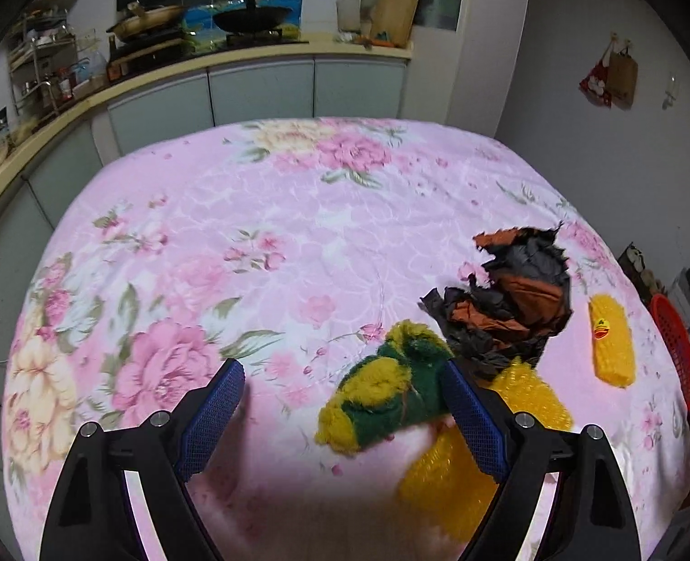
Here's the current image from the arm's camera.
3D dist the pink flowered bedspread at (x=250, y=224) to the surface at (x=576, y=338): 27 cm
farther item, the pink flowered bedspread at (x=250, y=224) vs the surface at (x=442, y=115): The surface at (x=442, y=115)
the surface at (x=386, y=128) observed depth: 33 cm
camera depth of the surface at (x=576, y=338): 16 cm
